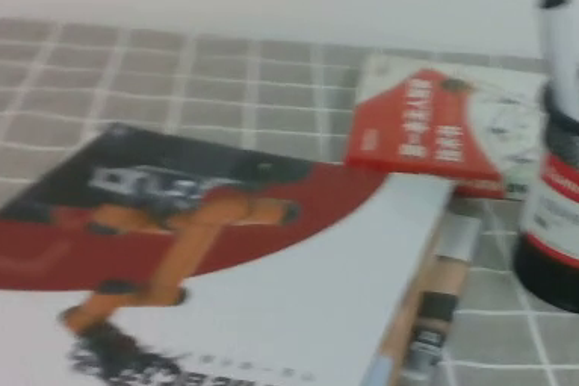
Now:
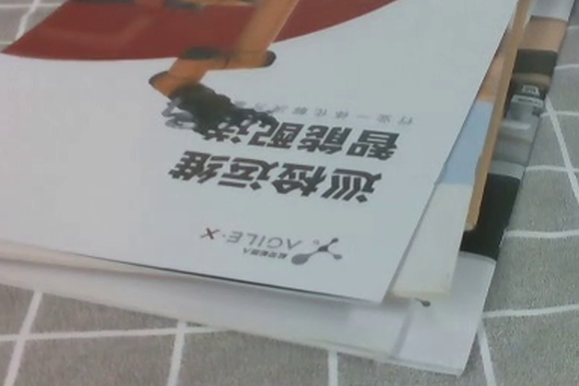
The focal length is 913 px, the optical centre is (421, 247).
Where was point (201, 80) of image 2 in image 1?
[111, 319]
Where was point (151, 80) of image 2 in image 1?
[61, 316]
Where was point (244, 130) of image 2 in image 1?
[147, 379]
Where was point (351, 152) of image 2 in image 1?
out of view
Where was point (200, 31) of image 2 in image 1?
[116, 261]
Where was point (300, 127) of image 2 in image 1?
[203, 379]
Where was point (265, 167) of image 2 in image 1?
out of view
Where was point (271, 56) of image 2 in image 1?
[184, 294]
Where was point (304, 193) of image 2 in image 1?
out of view
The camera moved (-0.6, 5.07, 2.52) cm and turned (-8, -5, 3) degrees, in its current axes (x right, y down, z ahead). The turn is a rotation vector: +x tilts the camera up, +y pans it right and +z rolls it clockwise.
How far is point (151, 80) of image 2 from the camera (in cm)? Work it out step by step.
Match in image 1: (61, 316)
Lens distortion: small
Corrected for the turn = (61, 316) rotated by (8, 5, -3) degrees = (152, 204)
Parallax in y = 204 - 80 = 124 px
Pixels from centre = 204 - 247 = -43 px
Depth = (focal length × move down - pixels from centre × move ahead) / parallax = (913 × 5.07 - (-43) × 2.52) / 124 = (4628.91 - (-108.36)) / 124 = 4737.27 / 124 = 38.2 cm
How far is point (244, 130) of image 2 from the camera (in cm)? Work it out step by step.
Match in image 1: (147, 379)
Lens distortion: small
Corrected for the turn = (147, 379) rotated by (8, 5, -3) degrees = (238, 261)
Parallax in y = 261 - 130 = 131 px
Pixels from centre = 261 - 247 = 14 px
Depth = (focal length × move down - pixels from centre × move ahead) / parallax = (913 × 5.07 - 14 × 2.52) / 131 = (4628.91 - 35.28) / 131 = 4593.63 / 131 = 35.1 cm
